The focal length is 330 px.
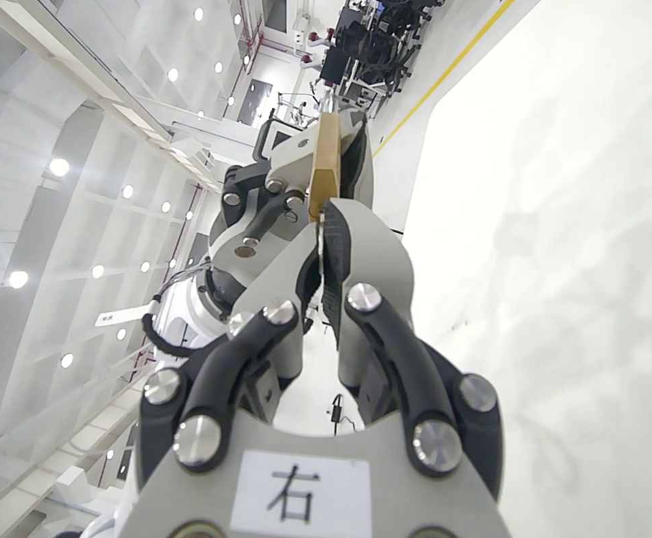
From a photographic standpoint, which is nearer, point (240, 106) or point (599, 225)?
point (599, 225)

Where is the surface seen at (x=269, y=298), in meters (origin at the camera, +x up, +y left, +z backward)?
(-0.009, 0.017, -0.104)

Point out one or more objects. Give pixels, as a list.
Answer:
- lock (325,161)
- thin metal key (319,245)

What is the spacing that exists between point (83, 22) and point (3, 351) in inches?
171.69

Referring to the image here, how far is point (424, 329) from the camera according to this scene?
458mm

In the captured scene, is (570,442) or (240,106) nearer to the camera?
(570,442)

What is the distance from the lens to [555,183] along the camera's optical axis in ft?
0.96

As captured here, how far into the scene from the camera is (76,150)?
408.5 cm

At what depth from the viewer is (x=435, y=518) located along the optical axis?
0.07m

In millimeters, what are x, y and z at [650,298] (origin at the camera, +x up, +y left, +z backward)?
(-19, -205, -209)

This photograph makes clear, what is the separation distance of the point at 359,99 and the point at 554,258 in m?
5.69

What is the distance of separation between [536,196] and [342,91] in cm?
561.0

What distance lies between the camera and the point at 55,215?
4.04 metres

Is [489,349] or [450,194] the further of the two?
[450,194]

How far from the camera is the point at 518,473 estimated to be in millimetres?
276

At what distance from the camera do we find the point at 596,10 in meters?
0.27

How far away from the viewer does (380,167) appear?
3.95 metres

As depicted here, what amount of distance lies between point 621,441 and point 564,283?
0.11 metres
